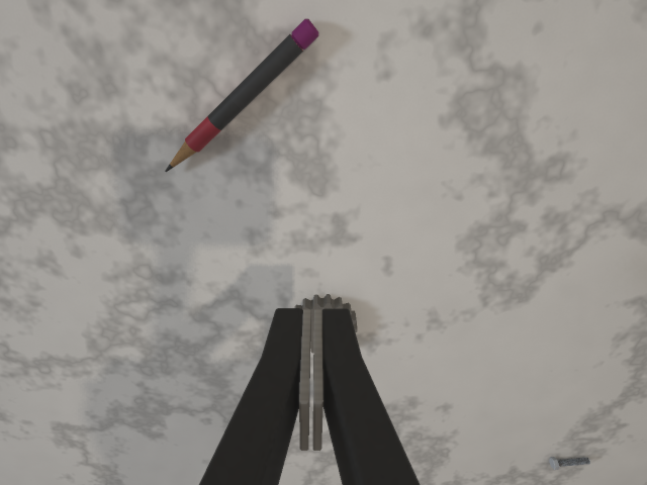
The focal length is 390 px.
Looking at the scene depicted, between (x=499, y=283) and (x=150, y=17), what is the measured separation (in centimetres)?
21.1

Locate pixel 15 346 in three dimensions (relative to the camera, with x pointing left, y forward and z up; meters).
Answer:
(0.186, 0.239, -0.063)

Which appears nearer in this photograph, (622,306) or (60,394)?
(622,306)

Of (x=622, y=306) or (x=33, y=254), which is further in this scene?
(x=622, y=306)

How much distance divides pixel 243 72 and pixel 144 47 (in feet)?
0.131

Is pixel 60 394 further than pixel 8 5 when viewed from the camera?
Yes

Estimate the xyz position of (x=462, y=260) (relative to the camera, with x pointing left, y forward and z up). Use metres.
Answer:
(-0.075, 0.213, -0.010)

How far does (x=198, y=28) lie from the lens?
0.510 ft

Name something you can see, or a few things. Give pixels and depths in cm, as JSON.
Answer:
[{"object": "bolt", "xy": [567, 462], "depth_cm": 30.3}, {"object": "pen", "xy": [248, 90], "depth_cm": 16.0}]

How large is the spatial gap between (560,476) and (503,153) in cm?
29.2

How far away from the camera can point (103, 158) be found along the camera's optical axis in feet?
0.594

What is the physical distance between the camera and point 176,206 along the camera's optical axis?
0.194 m

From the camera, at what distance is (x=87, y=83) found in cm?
16.5

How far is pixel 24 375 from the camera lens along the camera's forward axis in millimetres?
252

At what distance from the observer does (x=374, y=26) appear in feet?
0.512

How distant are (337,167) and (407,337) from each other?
11.8 cm

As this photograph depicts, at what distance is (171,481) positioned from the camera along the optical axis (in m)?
0.316

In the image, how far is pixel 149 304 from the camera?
22.5 centimetres
